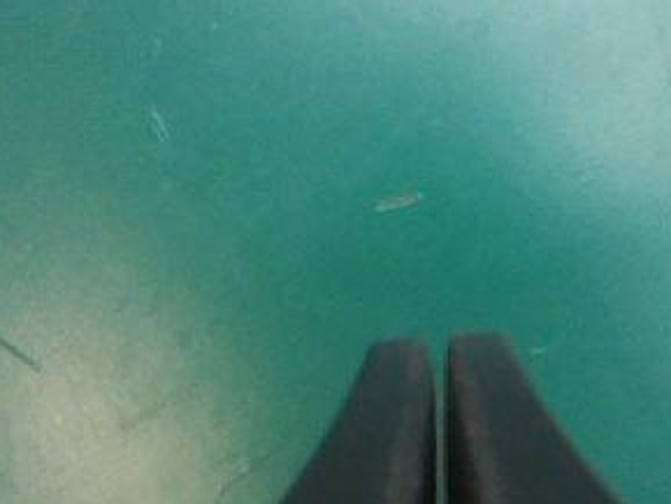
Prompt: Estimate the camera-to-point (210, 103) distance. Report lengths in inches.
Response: 9.2

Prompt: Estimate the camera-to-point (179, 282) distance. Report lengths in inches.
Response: 9.4

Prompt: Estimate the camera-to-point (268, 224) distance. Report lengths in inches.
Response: 9.3

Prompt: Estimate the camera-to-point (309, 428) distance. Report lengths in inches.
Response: 9.5

